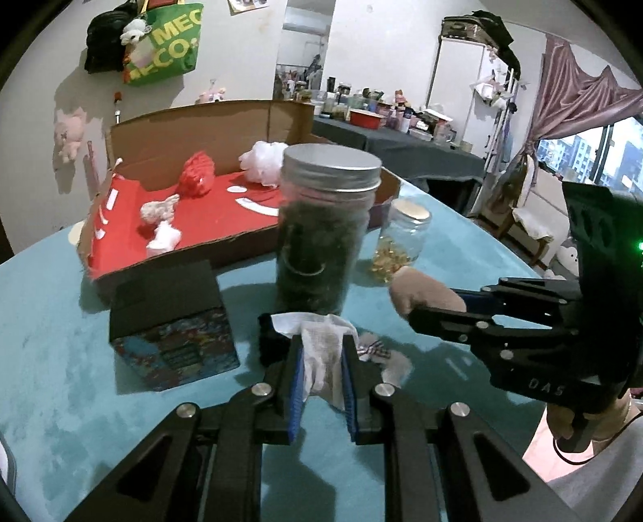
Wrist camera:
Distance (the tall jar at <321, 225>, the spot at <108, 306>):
0.209 m
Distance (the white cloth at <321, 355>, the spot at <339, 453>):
0.071 m
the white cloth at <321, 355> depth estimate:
0.110 m
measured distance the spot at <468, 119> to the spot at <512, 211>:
0.929 m
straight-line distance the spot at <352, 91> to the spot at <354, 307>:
1.611 m
